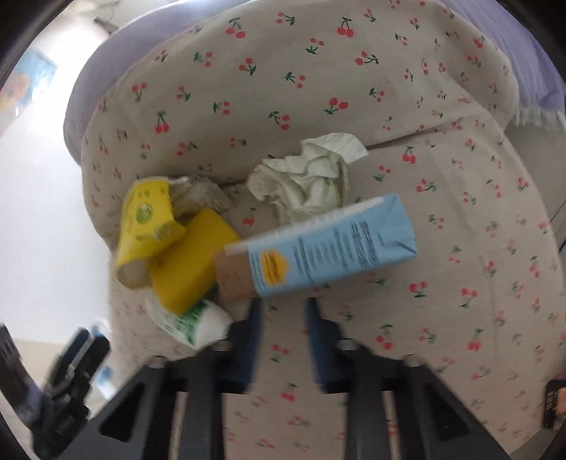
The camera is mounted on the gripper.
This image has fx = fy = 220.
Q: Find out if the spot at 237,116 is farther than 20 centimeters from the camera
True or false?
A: False.
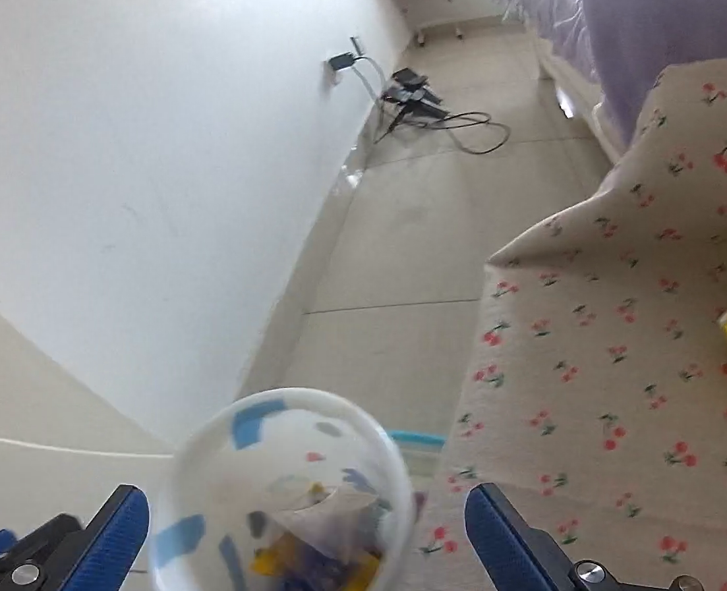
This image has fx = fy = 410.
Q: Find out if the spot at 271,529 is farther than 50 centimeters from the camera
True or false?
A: False.
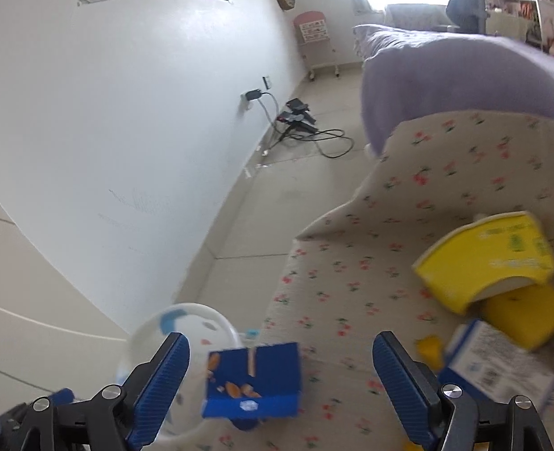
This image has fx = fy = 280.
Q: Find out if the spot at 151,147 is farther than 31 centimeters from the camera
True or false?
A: True.
